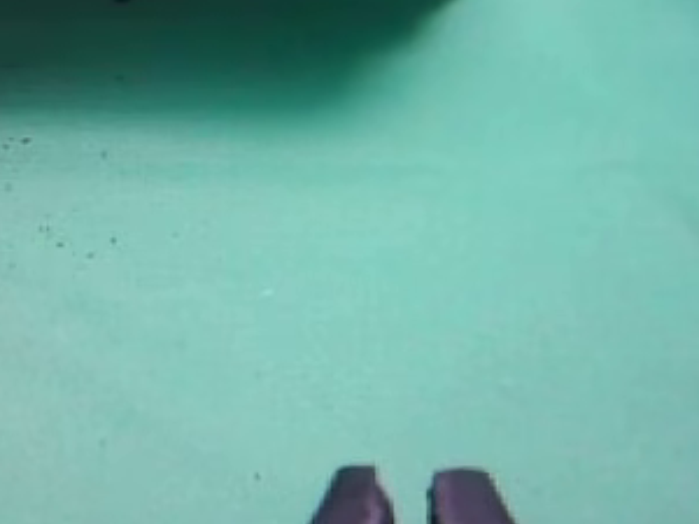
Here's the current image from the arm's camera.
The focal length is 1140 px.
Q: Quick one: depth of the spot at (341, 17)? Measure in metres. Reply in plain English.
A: The depth is 0.454 m.
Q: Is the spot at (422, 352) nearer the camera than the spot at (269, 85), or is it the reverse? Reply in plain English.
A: The spot at (422, 352) is nearer the lens.
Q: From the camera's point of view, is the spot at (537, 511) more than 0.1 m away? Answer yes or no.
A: yes
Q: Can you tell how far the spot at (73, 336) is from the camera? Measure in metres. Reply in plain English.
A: 0.325 m or so.
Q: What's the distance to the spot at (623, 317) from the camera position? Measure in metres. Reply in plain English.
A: The depth is 0.325 m.
